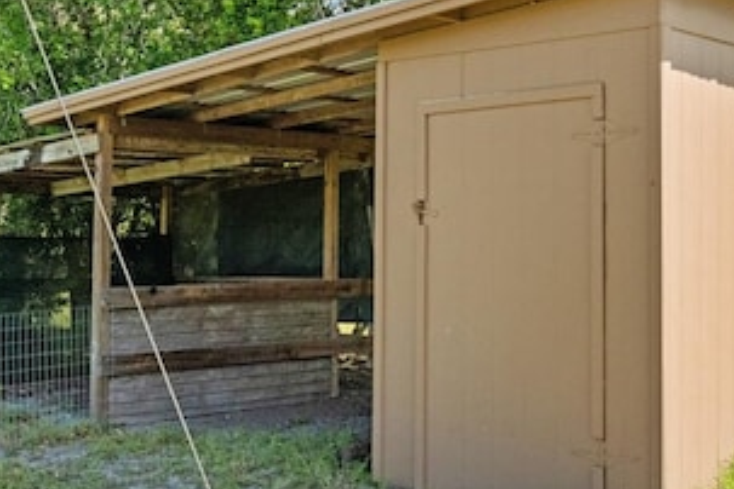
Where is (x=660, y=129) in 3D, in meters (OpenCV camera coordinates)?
(1.23, -0.48, 4.28)

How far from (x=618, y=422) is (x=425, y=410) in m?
1.11

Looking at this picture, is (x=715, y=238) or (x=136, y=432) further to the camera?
(x=136, y=432)

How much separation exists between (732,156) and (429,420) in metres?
1.95

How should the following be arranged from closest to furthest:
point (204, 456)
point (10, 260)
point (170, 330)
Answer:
1. point (204, 456)
2. point (170, 330)
3. point (10, 260)

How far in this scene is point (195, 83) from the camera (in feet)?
21.3

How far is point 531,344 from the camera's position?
4.75 metres

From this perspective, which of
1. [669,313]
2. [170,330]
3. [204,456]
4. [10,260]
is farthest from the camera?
[10,260]

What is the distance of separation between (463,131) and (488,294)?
2.66 feet

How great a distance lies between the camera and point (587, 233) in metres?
4.56

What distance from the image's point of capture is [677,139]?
4.37m

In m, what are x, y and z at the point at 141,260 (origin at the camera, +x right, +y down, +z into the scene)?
(-2.43, 0.17, 11.16)

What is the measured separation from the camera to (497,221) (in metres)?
4.90

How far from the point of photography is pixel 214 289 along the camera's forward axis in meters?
7.80

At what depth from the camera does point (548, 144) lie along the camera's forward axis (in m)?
4.68

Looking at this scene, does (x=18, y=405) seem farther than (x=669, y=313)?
Yes

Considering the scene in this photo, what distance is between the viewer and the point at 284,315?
8317mm

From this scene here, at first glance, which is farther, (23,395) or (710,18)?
(23,395)

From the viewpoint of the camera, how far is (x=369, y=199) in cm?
934

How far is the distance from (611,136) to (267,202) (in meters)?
5.87

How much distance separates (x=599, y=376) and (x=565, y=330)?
0.27 m

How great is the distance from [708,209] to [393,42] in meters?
1.83

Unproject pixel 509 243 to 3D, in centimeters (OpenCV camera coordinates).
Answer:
(68, -1, 484)
